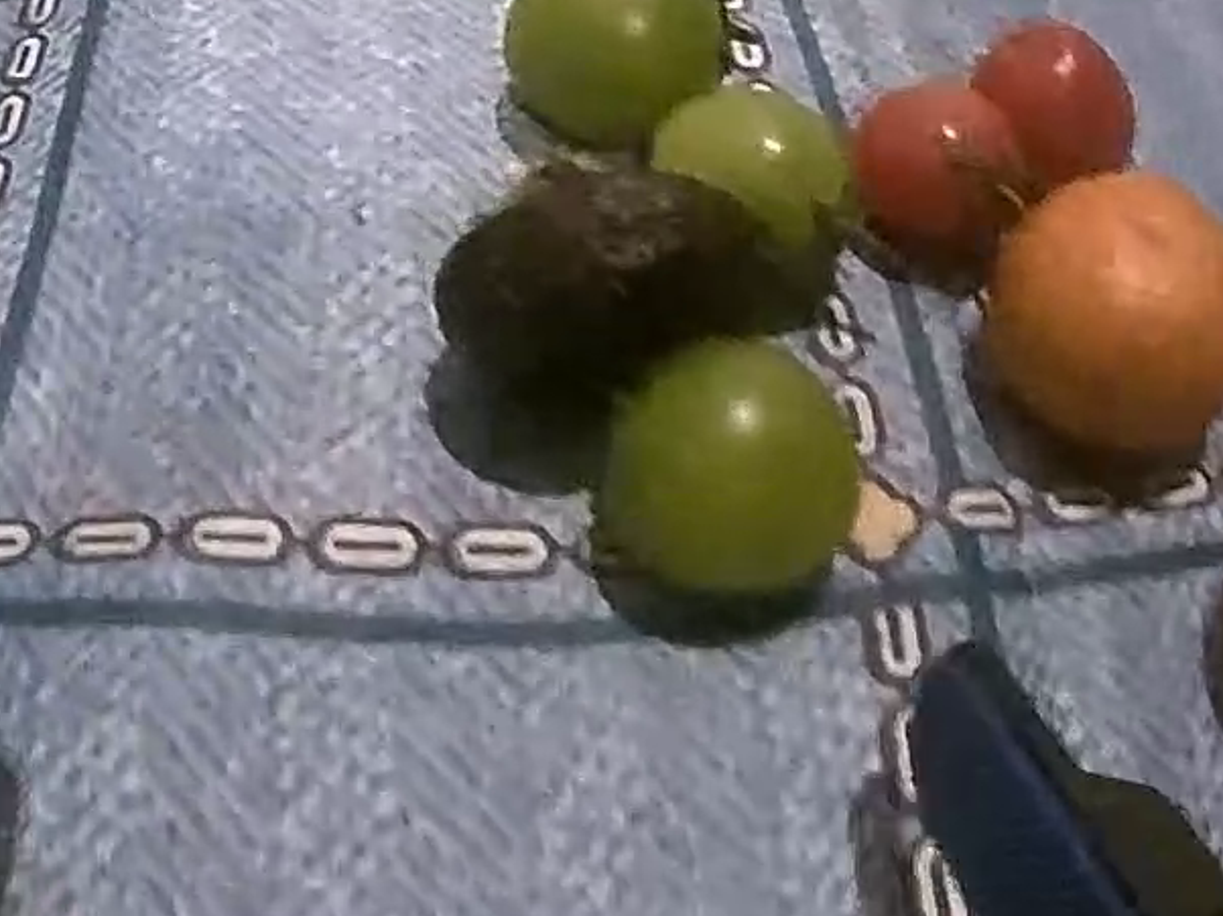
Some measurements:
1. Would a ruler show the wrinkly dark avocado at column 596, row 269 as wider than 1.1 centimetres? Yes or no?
Yes.
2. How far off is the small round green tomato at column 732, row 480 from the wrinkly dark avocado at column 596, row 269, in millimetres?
Approx. 28 millimetres.
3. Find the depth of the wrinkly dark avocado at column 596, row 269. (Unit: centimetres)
Approx. 13.9 centimetres.
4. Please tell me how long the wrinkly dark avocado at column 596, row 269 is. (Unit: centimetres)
Approx. 3.9 centimetres.
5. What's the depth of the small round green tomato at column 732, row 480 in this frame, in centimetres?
Approx. 13.3 centimetres.
